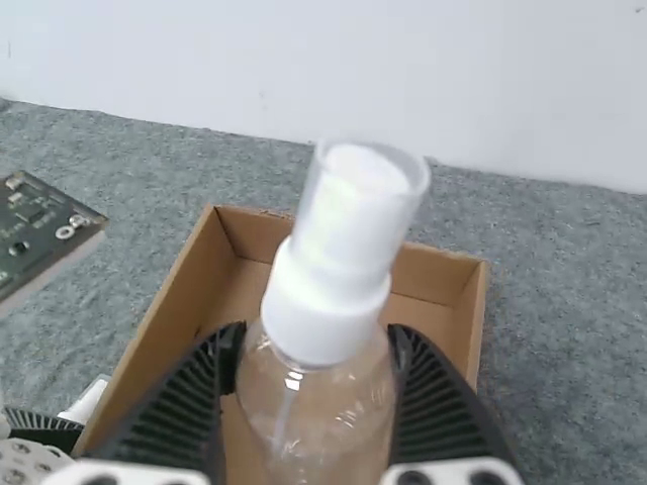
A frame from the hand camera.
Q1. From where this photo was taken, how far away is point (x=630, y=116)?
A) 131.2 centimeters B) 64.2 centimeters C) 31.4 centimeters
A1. C

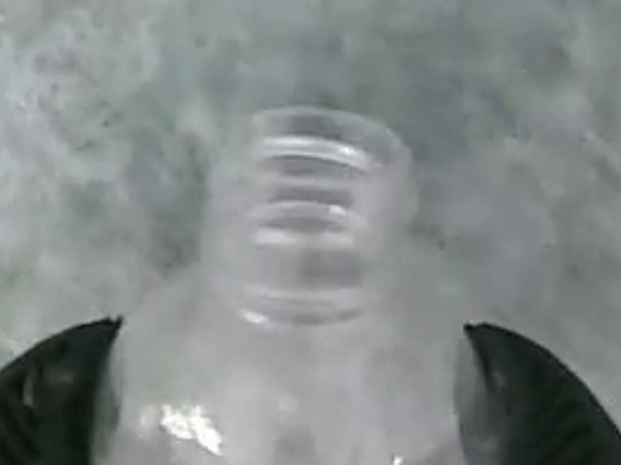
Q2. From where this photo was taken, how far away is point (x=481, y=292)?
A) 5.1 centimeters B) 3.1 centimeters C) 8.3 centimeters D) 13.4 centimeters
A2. D

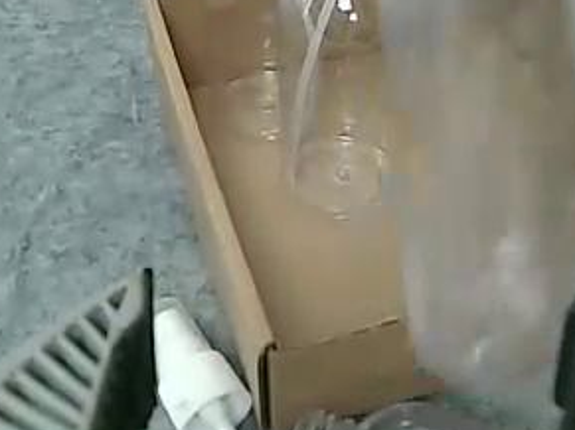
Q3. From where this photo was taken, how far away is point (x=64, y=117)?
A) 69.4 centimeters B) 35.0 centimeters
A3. B

